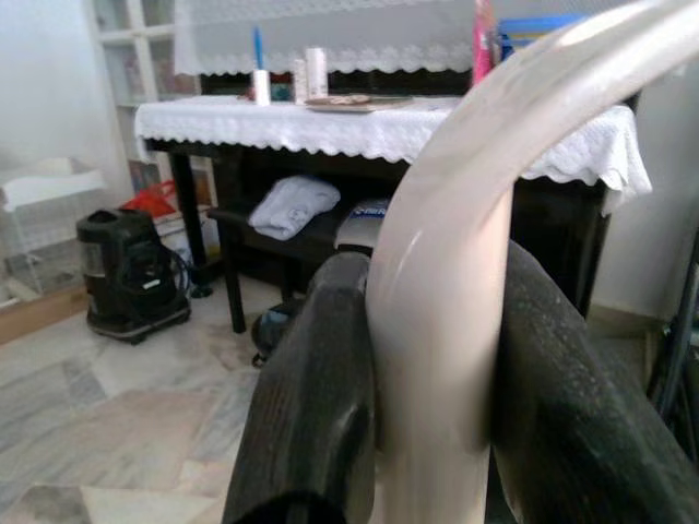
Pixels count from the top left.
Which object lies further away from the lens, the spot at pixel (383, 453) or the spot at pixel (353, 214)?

I'd go with the spot at pixel (353, 214).

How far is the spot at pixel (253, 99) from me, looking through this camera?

Looks like 51.1 in.

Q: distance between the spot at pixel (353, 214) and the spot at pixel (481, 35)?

Best guess: 18.7 in.

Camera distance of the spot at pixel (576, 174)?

The camera is 33.2 in from the spot at pixel (576, 174).

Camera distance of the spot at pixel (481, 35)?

32.2 in or so.

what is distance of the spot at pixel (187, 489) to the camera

About 36.3 in.

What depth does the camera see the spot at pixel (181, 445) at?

Looks like 40.3 in.

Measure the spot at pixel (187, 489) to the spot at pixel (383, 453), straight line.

Looks like 40.7 in.

